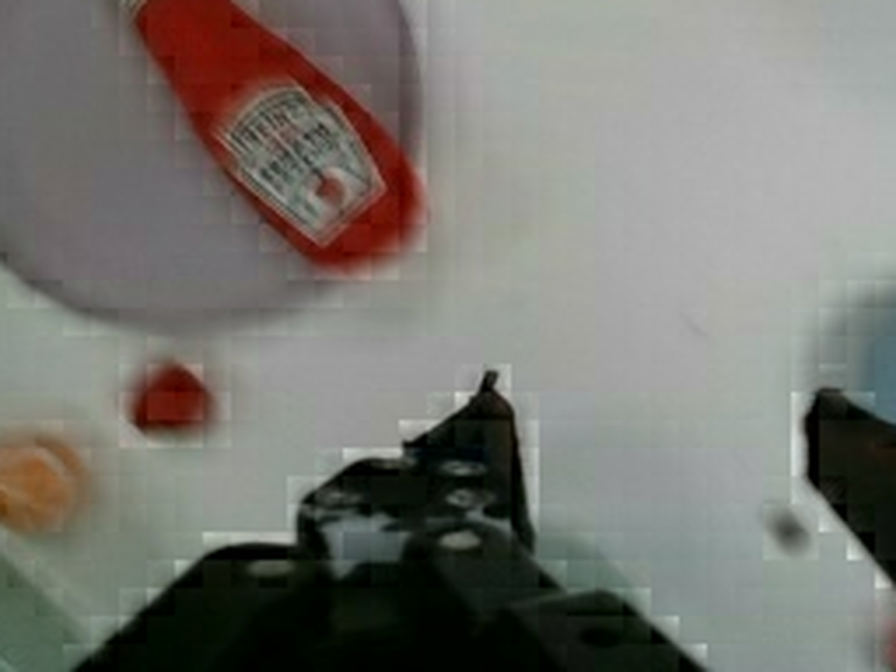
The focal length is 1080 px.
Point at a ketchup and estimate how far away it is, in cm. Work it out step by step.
Location: (253, 134)
Edge pixels: (200, 136), (289, 47)
Span in pixels = √((289 - 200)² + (136 - 47)²) = 126 px
Actual span ≈ 6.2 cm
Depth = focal length · actual span / span in pixels = 1080 · 6.2 / 126 = 53.1 cm
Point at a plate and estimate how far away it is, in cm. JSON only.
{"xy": [33, 201], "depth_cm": 54.9}
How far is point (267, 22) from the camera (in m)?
0.56
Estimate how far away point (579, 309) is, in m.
0.56
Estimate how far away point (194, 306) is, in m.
0.56
